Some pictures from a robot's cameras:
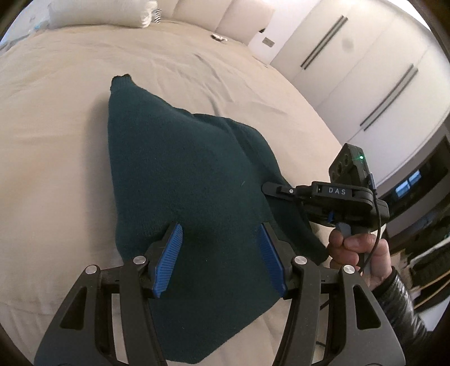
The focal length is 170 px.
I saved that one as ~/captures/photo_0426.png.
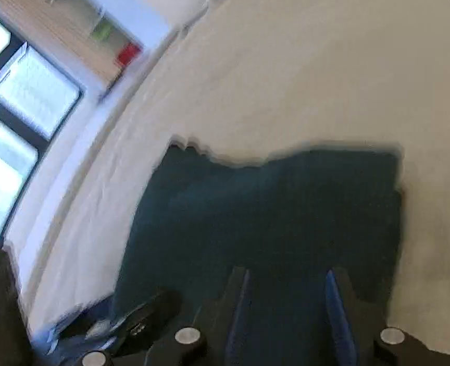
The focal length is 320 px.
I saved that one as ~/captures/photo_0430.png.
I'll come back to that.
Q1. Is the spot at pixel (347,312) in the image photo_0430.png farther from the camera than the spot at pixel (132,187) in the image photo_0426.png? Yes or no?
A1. No.

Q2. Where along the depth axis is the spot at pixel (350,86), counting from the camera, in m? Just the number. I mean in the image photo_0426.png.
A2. 1.41

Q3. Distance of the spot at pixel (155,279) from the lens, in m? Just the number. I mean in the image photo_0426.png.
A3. 0.06

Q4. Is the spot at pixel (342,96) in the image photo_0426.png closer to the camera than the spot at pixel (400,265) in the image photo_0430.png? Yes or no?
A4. No.

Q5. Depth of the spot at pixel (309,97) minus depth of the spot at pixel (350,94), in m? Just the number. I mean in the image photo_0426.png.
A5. 0.46

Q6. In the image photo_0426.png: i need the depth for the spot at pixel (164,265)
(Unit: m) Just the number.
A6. 0.08

